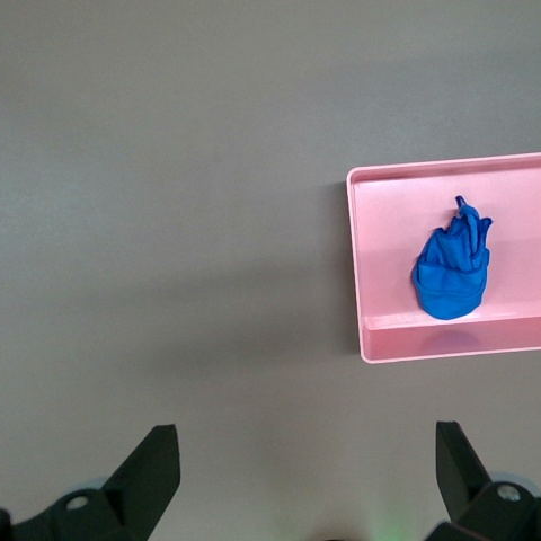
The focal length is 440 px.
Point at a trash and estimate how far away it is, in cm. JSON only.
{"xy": [451, 271], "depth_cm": 59.9}
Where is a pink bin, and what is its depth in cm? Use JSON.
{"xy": [480, 343], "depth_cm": 56.6}
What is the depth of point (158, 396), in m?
0.664
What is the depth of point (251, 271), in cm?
62.6
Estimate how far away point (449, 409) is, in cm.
66.2
